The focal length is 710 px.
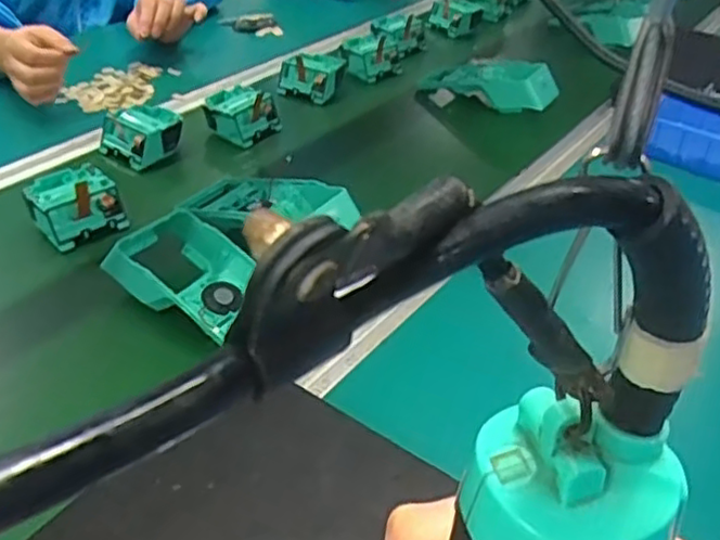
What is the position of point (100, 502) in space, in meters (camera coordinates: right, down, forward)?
(-0.152, 0.136, 0.417)

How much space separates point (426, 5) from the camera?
1.30 meters

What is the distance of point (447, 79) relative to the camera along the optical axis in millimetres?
997

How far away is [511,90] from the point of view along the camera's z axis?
972mm

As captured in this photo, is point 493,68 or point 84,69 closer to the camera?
point 493,68

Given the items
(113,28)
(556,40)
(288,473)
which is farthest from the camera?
(556,40)

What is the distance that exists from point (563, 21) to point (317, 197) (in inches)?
33.63

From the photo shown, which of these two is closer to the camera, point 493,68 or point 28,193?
point 28,193

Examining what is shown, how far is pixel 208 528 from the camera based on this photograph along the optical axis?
415 mm

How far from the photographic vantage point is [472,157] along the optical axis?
35.35 inches

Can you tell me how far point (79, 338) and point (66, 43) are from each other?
0.45 m

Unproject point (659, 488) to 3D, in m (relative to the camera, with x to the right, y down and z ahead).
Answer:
(0.053, 0.038, 0.125)

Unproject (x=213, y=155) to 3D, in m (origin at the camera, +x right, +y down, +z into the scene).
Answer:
(-0.176, -0.137, 0.850)

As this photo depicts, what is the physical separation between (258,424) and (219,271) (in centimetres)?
19.9

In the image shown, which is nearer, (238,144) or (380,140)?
(238,144)

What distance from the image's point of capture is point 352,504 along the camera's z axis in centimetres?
43.0

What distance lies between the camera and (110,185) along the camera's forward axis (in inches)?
27.27

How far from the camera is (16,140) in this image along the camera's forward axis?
2.950 ft

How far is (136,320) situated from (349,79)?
550 millimetres

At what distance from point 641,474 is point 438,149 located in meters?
0.82

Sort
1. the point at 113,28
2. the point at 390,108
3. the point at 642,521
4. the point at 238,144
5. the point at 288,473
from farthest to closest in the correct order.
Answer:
1. the point at 113,28
2. the point at 390,108
3. the point at 238,144
4. the point at 288,473
5. the point at 642,521

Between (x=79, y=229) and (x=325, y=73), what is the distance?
42.6 centimetres

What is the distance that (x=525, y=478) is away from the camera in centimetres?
12.8
